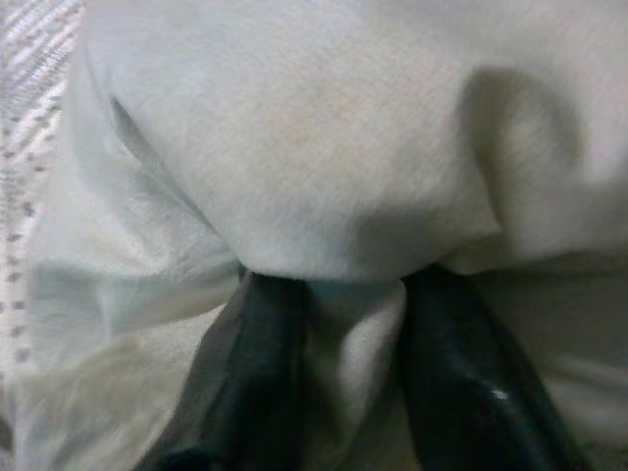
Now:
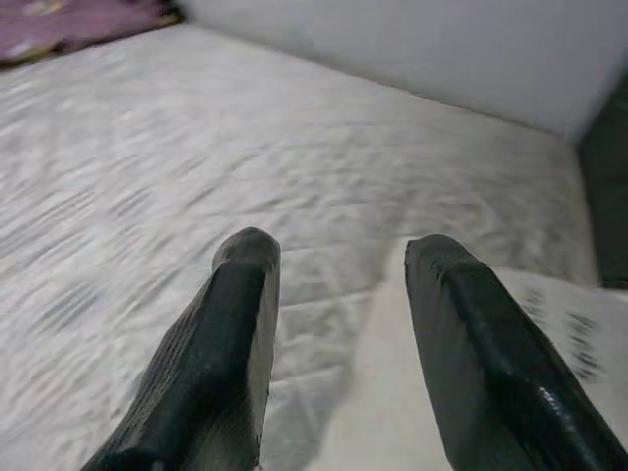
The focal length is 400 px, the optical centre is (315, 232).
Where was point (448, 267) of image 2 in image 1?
on the gripper
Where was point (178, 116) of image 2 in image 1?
out of view
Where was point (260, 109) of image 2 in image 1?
out of view
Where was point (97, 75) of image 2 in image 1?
out of view
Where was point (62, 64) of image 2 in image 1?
out of view
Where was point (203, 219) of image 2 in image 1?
out of view
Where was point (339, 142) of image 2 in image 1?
out of view
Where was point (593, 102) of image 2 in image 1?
out of view
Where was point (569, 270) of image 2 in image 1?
out of view
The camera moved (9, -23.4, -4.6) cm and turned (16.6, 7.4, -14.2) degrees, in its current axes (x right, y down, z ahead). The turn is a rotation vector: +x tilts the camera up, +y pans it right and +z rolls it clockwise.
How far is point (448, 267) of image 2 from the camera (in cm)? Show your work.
Match in image 1: it moves with the camera, so can't triangulate
Depth: about 7.7 cm
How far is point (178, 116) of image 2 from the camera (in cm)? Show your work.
Match in image 1: out of view, so can't triangulate
Depth: about 84.6 cm
